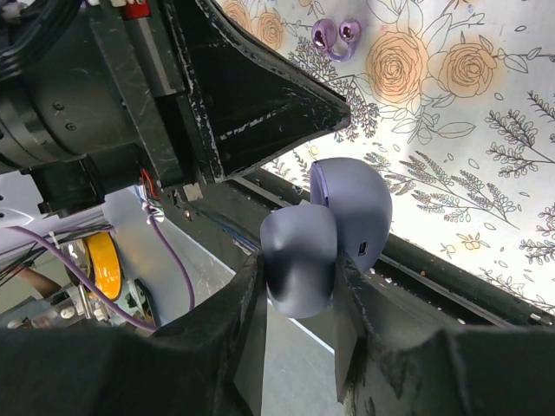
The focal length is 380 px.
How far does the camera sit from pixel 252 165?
7.48 inches

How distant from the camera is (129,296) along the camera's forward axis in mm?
981

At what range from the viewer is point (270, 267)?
127mm

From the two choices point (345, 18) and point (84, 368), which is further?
point (345, 18)

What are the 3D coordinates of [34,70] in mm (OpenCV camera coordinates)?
(-88, -50, 142)

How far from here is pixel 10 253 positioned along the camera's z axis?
80.1cm

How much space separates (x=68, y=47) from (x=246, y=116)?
0.243ft

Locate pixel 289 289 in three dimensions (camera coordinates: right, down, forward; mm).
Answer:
(4, 28, 127)

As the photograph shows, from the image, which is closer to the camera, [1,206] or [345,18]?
[345,18]

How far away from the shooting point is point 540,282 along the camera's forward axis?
0.190 metres

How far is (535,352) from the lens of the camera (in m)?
0.031

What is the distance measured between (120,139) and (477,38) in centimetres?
17.0

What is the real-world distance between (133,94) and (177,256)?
475 mm

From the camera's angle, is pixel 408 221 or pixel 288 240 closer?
pixel 288 240

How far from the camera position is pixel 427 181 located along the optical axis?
22.1cm

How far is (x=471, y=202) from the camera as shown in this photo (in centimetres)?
20.4

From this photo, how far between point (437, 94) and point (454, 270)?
110 mm

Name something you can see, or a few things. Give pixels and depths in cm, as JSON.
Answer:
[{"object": "lavender case", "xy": [326, 238], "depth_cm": 12.1}]
